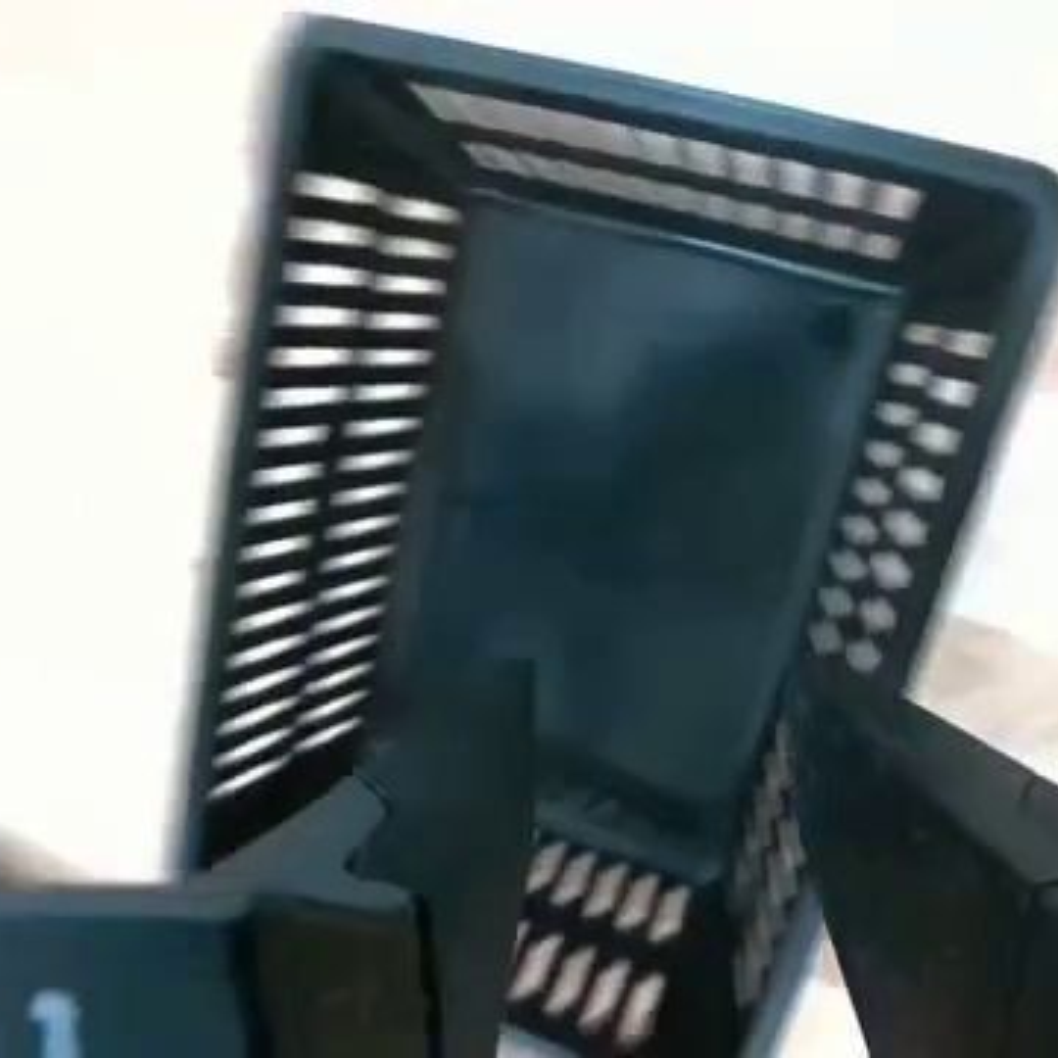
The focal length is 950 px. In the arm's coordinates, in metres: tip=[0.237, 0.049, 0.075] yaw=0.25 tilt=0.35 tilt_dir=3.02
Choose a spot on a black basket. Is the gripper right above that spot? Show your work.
Black basket: pixel (653, 307)
Where the gripper would land: (770, 527)
Offset right in the image ≈ -0.026 m
Offset up in the image ≈ 0.044 m
Image right, in the arm's axes = (cos(yaw), sin(yaw)) = (cos(0.25), sin(0.25)) = (0.969, 0.247)
Image up, in the arm's axes = (-sin(yaw), cos(yaw)) = (-0.247, 0.969)
Move = offset right · image right + offset up · image up = -0.026 · (0.969, 0.247) + 0.044 · (-0.247, 0.969) = (-0.036, 0.036) m
Target = tip + move = (0.237, 0.049) + (-0.036, 0.036) = (0.201, 0.085) m
Distance to move = √((-0.036)² + 0.036²) = 0.051 m
Lined up (within 0.02 m)? 0.051 ≥ 0.02, so no
